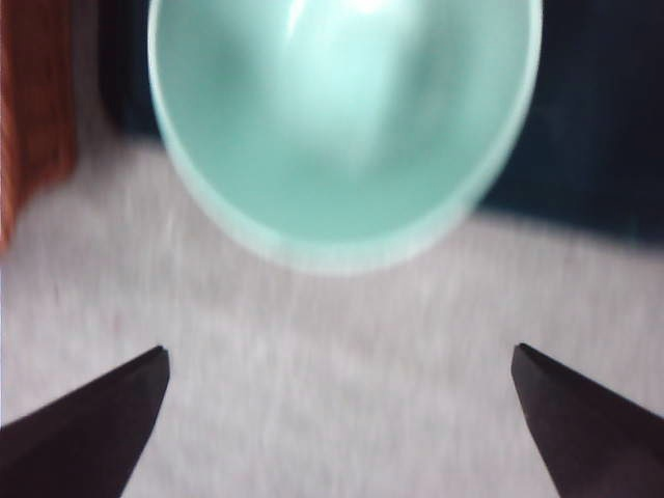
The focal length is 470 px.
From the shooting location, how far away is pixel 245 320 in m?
0.238

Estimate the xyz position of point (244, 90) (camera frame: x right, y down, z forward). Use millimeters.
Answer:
(-37, -60, 181)

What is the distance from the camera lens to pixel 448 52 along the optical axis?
6.74 inches

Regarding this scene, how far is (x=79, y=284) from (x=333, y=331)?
153 mm

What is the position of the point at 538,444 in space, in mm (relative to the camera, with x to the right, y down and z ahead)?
(46, 46, 109)

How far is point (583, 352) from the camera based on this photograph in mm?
190

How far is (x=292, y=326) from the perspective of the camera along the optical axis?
0.756ft

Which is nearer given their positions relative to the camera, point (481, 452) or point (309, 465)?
point (481, 452)

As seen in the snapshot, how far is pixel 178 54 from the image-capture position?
161 millimetres

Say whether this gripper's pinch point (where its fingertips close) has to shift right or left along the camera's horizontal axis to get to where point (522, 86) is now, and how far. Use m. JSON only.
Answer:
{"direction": "right", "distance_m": 0.047}

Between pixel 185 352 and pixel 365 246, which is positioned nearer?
pixel 365 246

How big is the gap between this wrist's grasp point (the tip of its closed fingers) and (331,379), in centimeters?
11.3

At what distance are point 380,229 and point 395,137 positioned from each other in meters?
0.056

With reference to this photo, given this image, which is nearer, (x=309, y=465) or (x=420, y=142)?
(x=420, y=142)

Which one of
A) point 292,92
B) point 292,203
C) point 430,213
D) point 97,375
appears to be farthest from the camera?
point 97,375

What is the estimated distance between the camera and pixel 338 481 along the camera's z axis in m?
0.243

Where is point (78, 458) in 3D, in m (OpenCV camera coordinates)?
(-0.049, 0.039, 0.088)

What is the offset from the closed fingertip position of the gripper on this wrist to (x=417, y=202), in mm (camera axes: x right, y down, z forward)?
(24, -44, 25)

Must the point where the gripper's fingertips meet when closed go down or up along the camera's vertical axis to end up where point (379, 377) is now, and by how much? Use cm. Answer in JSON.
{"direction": "down", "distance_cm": 3.2}

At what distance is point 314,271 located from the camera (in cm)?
22.0

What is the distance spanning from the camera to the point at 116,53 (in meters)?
0.223

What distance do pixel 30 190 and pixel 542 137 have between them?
217 mm

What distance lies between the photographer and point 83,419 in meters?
0.088

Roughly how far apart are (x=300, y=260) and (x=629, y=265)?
135mm

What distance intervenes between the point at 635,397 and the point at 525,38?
150 millimetres

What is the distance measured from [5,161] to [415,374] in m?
0.195

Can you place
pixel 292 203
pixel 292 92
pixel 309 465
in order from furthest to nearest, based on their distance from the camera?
pixel 309 465 → pixel 292 92 → pixel 292 203
